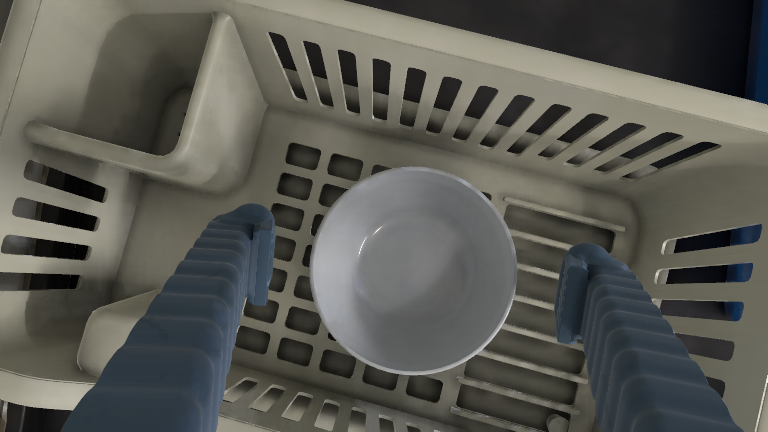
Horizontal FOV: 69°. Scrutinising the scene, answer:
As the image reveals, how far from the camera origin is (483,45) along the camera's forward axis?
0.30 m

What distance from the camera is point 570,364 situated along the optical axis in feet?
1.35

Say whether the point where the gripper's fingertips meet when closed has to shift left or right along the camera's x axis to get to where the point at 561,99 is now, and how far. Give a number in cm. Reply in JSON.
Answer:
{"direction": "right", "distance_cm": 8.1}

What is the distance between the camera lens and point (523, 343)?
0.41 meters

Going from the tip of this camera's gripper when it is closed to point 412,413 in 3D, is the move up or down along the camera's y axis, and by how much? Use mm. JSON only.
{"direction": "down", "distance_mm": 112}

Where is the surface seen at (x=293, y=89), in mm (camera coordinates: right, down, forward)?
(-67, -94, 417)

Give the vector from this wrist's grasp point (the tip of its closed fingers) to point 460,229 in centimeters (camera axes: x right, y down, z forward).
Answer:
(3.2, -1.9, 5.6)

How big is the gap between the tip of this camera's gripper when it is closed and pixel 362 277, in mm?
70

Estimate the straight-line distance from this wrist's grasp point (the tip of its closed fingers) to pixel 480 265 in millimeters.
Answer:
66

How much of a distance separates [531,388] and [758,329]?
0.16 meters

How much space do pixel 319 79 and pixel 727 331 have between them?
0.31m

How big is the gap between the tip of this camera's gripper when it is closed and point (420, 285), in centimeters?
6.5

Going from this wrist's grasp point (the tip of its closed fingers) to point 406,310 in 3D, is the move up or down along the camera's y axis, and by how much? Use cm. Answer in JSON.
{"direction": "down", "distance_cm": 3.3}

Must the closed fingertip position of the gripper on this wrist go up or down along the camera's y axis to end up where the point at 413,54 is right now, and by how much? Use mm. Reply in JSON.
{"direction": "up", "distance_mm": 115}

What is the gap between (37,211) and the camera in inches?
15.88

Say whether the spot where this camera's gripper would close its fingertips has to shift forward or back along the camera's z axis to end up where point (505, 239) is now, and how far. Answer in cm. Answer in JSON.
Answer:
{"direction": "forward", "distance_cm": 2.3}

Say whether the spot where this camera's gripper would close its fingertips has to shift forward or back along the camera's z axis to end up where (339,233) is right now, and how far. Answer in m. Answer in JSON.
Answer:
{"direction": "forward", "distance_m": 0.042}

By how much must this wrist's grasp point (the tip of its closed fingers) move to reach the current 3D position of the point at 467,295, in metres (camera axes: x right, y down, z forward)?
(0.036, 0.022, 0.054)

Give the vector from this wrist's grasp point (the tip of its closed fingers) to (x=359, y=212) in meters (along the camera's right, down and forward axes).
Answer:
(-0.032, -0.030, 0.046)

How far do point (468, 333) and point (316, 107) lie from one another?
18.7 centimetres
